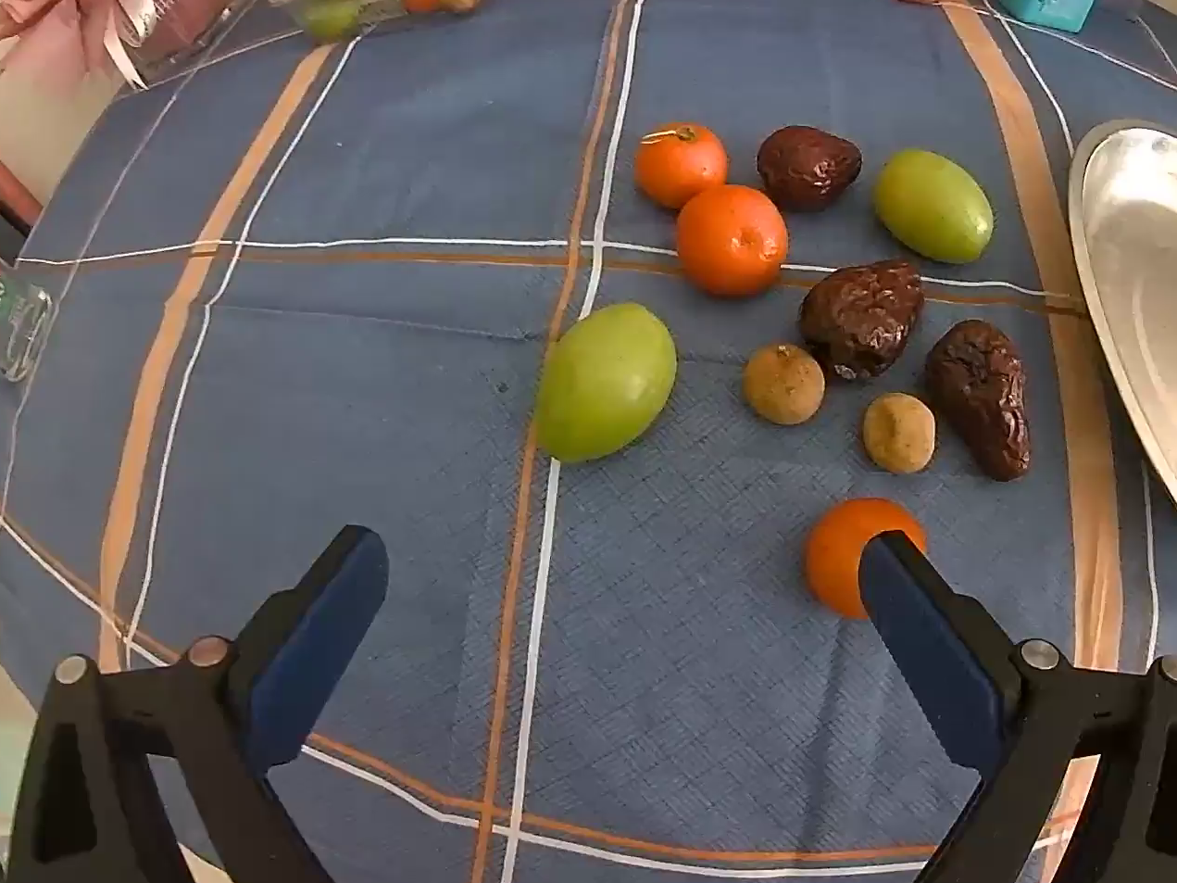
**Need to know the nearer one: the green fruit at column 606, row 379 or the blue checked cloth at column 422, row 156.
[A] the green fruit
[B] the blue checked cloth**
A

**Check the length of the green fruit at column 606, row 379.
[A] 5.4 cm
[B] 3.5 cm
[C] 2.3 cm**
A

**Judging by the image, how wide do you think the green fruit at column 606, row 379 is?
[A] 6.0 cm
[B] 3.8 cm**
B

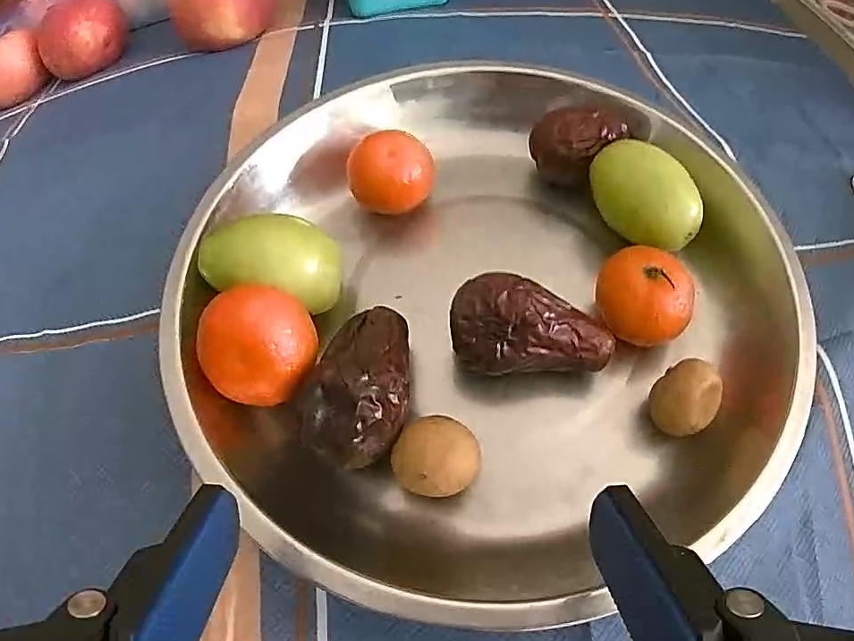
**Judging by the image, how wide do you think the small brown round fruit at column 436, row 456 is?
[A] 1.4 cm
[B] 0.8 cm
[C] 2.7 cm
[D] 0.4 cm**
C

